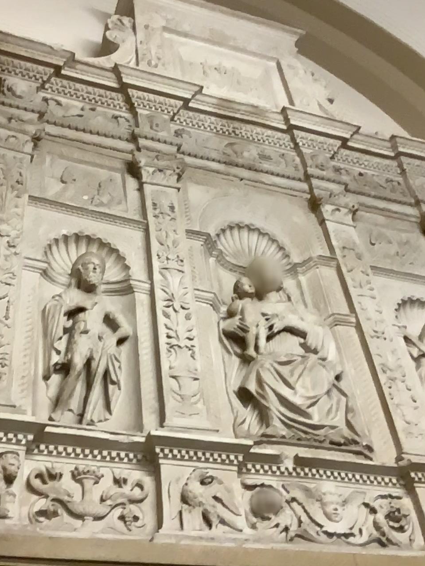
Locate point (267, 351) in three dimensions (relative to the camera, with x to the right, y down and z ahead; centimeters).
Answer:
(18, 22, 235)

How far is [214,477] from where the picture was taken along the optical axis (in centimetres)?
190

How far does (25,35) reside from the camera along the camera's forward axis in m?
3.01

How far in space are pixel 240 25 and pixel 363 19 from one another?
3.14 feet

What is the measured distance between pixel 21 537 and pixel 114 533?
9.7 inches

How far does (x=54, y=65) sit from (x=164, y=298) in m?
1.21

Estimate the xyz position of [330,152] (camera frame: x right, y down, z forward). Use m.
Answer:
(0.55, -0.61, 3.33)

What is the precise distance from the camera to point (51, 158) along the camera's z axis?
264 centimetres

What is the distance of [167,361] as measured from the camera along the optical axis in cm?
215

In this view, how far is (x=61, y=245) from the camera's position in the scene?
2376 mm

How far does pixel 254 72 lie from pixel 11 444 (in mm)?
2428

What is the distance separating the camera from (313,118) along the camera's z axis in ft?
11.1

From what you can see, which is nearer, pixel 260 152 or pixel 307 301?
pixel 307 301

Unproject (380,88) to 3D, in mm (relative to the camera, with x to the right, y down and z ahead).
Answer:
(1028, -1191, 4396)

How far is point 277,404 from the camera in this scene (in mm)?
2215

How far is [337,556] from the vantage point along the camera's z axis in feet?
5.74

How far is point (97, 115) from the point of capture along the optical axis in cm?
289

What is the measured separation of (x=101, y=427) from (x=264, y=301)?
2.85ft

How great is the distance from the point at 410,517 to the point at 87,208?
146cm
